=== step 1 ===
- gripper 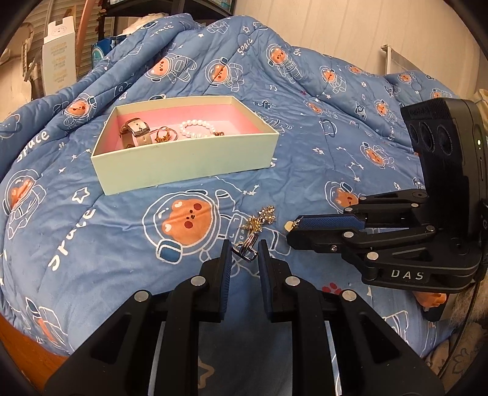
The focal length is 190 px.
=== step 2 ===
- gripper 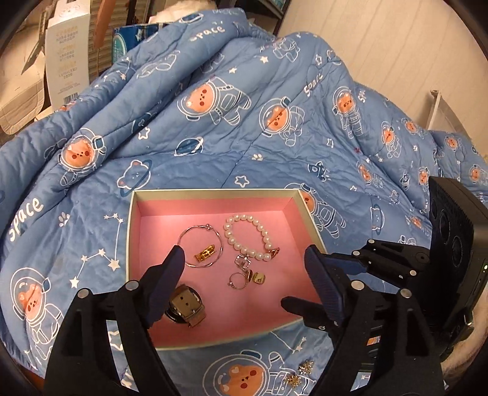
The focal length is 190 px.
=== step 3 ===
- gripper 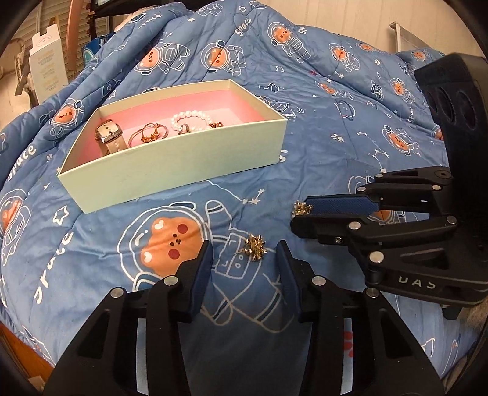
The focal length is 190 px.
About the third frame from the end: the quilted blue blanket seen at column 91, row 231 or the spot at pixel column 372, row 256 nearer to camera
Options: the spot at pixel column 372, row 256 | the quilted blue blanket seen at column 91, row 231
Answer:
the spot at pixel column 372, row 256
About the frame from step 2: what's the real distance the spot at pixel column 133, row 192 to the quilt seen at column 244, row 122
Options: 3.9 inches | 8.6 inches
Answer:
8.6 inches
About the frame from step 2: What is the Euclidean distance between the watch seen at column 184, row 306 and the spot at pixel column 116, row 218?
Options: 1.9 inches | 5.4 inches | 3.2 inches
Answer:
5.4 inches
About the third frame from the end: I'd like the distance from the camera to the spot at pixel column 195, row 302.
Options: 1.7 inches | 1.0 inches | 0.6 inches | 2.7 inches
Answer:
2.7 inches
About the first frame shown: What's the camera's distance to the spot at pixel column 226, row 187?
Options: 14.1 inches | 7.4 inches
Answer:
7.4 inches
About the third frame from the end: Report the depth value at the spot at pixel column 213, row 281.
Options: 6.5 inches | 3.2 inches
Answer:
3.2 inches
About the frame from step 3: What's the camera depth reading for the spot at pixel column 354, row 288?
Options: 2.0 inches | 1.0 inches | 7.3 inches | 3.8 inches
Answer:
3.8 inches
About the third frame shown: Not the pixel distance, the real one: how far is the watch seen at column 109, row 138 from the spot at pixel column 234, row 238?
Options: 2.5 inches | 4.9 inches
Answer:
4.9 inches
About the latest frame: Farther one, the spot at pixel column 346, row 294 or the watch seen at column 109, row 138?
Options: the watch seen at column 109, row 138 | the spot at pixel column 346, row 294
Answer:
the watch seen at column 109, row 138
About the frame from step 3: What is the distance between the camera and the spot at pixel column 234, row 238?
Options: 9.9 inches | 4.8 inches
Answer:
4.8 inches
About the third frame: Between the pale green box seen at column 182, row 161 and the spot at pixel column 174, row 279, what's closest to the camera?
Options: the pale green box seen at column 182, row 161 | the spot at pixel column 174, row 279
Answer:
the spot at pixel column 174, row 279
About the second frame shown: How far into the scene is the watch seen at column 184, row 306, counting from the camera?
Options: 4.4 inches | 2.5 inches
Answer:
4.4 inches
